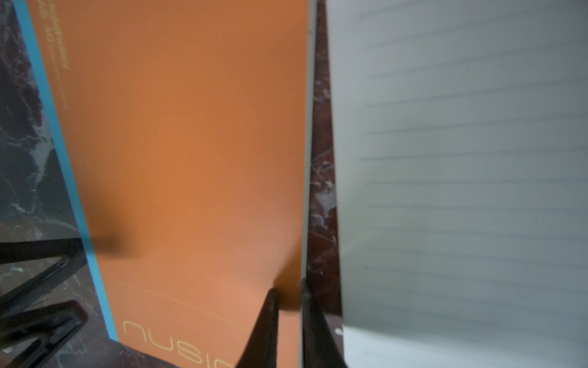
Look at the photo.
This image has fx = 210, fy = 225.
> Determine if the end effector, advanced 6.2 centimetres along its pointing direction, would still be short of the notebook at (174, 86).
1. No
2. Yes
1
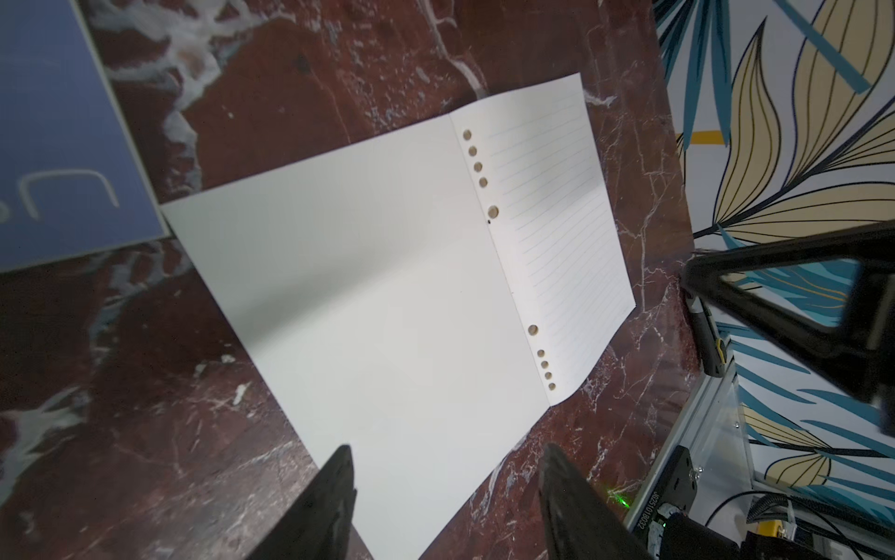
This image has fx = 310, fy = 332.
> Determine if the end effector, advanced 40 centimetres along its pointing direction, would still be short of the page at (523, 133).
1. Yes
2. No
2
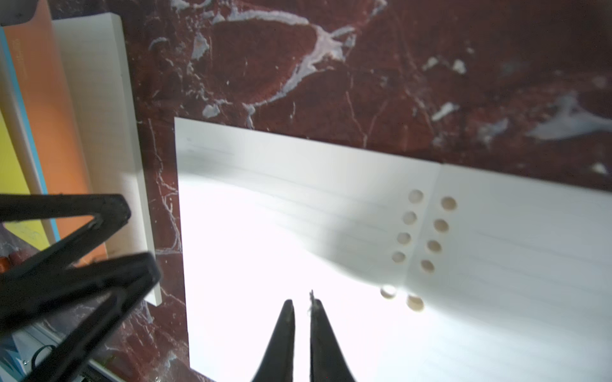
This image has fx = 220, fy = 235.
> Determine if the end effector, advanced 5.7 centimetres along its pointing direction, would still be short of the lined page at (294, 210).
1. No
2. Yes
1
